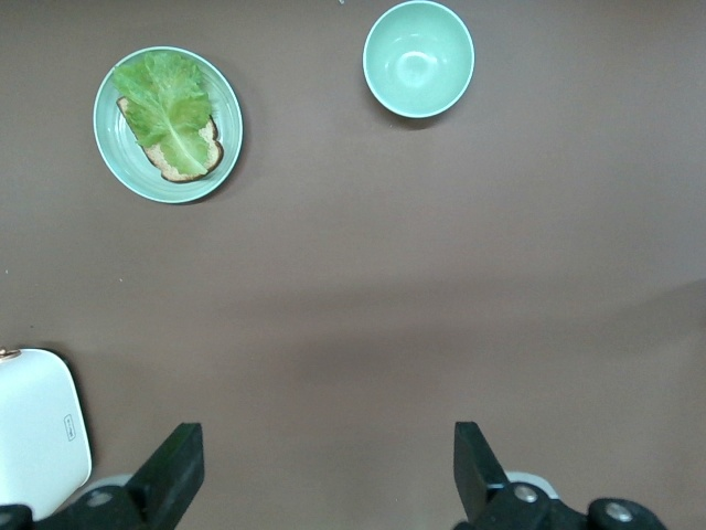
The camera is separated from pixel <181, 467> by 13.3 centimeters.
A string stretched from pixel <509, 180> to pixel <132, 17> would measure 55.1 centimeters.
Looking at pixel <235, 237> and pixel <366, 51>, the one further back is pixel <235, 237>.
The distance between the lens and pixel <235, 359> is 64.0 centimeters.
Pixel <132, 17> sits 56.4 centimeters from the camera.
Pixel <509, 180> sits 58.8 centimeters from the camera.
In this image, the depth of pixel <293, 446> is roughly 66.2 centimeters.
